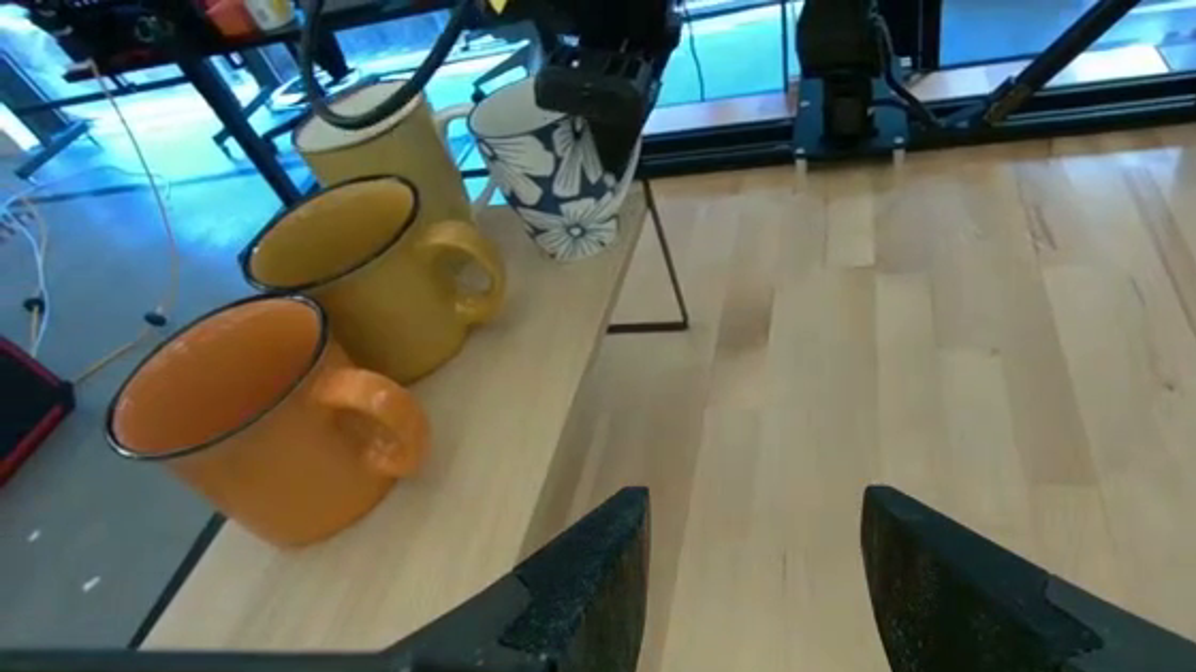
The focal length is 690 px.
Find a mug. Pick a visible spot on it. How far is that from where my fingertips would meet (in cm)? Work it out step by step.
Where the fingertips would meet: at (753, 511), depth ≈ 11.0 cm
Mug: at (287, 429), depth ≈ 32.3 cm
Forward = object depth − fingertip depth = 32.3 − 11.0 = 21.3 cm
Right of the fingertips ≈ -19.9 cm
Down from the fingertips ≈ 0.0 cm
Distance = √(forward² + right² + down²) = √(21.3² + (-19.9)² + 0.0²) = 29.1 cm
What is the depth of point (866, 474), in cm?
50.4
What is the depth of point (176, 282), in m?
2.676
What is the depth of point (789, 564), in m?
0.471
